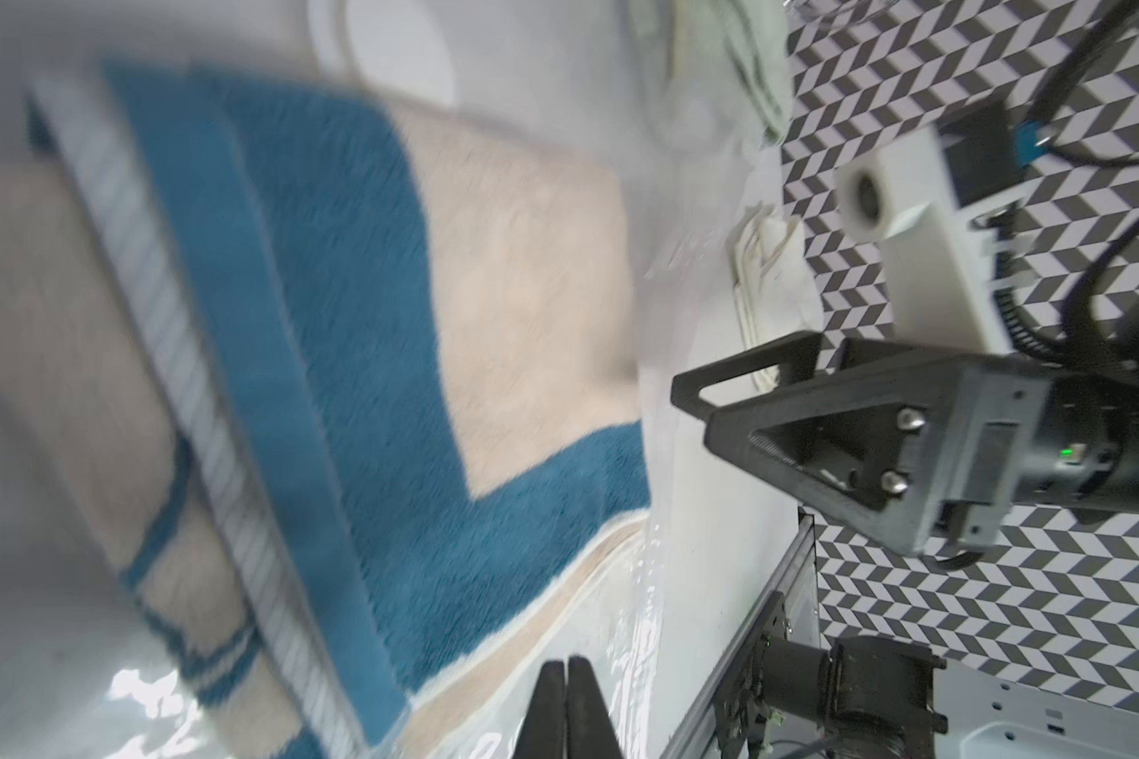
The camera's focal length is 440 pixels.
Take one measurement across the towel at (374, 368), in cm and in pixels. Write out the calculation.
True size ≈ 18.8 cm
Edge pixels: (308, 86), (459, 725)
Apparent size = √((459 − 308)² + (725 − 86)²) = 657 px
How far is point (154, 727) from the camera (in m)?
0.11
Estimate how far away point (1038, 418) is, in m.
0.15
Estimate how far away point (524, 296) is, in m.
0.15
